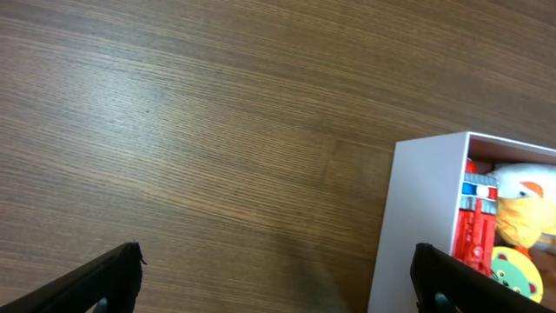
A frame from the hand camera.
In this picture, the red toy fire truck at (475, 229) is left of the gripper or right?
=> I'm going with right.
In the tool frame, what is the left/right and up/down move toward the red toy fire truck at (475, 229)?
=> Move the gripper 0.147 m right and 0.067 m down.
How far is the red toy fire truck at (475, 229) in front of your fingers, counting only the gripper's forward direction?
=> Estimated 0.093 m.
